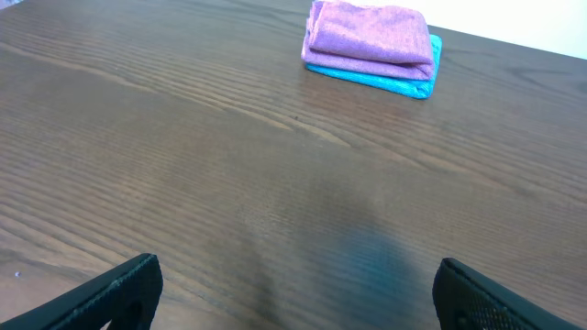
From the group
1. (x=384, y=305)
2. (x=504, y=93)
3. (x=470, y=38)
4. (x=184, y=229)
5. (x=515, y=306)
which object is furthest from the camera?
(x=470, y=38)

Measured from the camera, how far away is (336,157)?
0.29 meters

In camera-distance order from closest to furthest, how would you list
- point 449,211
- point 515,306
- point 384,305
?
point 515,306 → point 384,305 → point 449,211

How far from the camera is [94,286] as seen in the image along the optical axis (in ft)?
0.23

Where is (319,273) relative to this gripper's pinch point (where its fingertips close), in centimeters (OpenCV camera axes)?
(1.8, 4.4, 11.9)

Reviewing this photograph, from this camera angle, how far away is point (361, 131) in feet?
1.04

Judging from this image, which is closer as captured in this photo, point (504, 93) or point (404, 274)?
point (404, 274)

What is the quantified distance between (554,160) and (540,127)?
0.06 m

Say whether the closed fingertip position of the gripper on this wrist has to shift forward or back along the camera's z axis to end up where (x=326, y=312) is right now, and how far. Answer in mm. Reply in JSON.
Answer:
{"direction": "forward", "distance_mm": 102}

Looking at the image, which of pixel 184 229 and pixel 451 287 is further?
pixel 184 229

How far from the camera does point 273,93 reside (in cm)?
34.8

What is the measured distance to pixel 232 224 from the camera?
0.770 ft

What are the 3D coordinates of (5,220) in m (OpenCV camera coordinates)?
(-0.218, 0.041, 0.222)

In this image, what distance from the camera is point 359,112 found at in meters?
0.34

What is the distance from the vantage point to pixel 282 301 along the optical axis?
0.20 metres

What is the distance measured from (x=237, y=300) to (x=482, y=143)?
0.29m

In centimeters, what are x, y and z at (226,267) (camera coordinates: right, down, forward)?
(-5.0, 7.2, 21.2)

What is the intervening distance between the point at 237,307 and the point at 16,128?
0.28 m

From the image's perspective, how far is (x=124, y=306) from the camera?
77mm

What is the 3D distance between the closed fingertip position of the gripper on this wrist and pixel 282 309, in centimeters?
11.9

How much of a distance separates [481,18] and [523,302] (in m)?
0.56

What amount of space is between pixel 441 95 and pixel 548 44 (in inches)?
11.06

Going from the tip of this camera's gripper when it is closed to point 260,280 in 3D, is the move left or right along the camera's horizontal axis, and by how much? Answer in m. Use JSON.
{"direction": "left", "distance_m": 0.024}

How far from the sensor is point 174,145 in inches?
11.17

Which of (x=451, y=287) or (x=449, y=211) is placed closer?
(x=451, y=287)

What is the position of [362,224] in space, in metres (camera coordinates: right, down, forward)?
(0.055, 0.048, 0.244)

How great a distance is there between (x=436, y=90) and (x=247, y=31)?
0.914 feet
